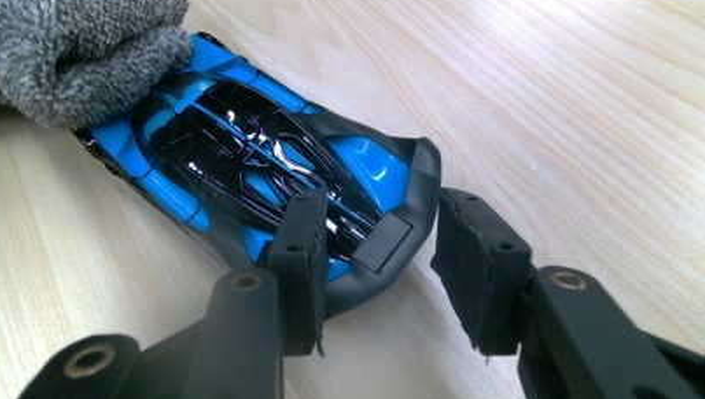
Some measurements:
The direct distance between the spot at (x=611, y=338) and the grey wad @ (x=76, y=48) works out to 15.9 centimetres.
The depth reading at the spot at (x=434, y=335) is 12.4 centimetres.
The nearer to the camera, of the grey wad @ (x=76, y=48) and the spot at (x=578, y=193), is the grey wad @ (x=76, y=48).
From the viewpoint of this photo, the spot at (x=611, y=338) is 5.2 centimetres away.
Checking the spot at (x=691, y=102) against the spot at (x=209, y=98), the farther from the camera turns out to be the spot at (x=691, y=102).
